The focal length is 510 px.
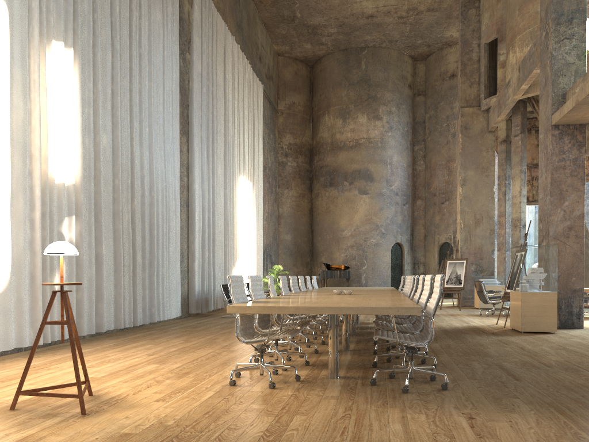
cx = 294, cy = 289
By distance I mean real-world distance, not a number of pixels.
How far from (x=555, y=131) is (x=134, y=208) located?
811 centimetres

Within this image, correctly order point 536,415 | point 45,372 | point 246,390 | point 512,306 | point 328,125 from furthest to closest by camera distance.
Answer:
1. point 328,125
2. point 512,306
3. point 45,372
4. point 246,390
5. point 536,415

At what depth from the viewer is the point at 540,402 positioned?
403cm

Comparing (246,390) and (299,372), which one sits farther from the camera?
(299,372)

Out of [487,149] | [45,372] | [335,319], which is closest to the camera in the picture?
[335,319]

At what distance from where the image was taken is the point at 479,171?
53.8 ft

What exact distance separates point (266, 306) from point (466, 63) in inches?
611

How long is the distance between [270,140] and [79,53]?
15.2 metres

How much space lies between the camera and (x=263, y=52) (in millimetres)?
21181

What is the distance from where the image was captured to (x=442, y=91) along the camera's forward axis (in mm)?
23487

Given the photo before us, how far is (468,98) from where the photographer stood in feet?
54.1

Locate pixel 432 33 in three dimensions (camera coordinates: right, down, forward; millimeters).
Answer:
(6003, -11115, 21934)

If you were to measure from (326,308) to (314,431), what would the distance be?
1.15m

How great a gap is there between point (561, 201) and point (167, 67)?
340 inches

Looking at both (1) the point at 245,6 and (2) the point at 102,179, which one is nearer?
(2) the point at 102,179

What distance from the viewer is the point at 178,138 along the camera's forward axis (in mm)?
11834

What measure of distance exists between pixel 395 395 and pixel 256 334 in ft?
4.96

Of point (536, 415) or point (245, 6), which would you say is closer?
point (536, 415)

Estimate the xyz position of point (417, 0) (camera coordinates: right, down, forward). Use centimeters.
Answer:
(473, -1105, 1937)

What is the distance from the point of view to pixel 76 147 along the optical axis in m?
7.83

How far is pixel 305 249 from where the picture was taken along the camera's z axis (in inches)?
993

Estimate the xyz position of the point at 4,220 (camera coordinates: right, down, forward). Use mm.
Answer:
(-3610, -854, 6288)

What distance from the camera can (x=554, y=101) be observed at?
9535 millimetres
